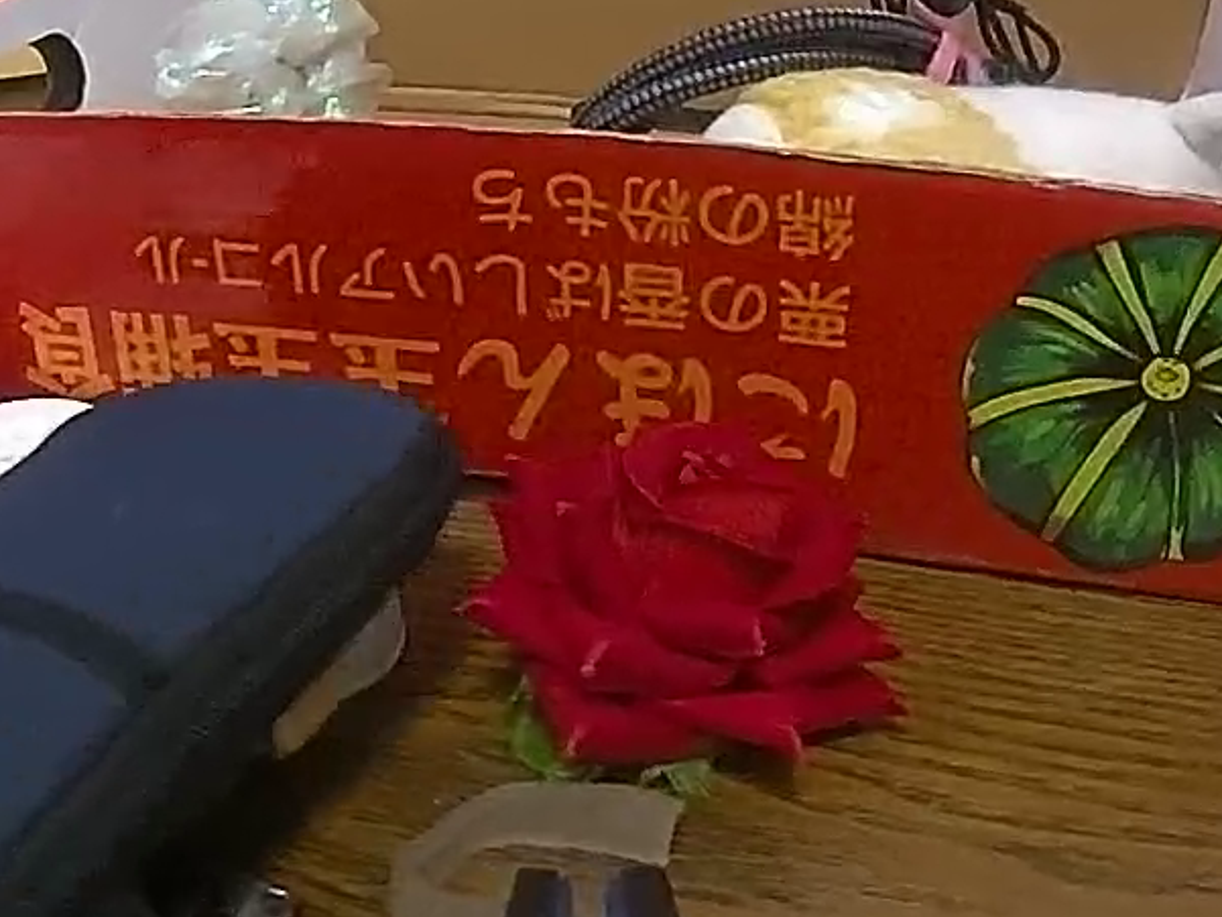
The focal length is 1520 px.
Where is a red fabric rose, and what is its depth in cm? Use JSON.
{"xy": [671, 594], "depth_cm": 19.4}
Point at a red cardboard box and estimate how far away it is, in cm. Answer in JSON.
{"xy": [1066, 383], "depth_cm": 21.9}
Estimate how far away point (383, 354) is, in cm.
24.8
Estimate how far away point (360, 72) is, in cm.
39.2
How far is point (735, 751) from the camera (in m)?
0.209
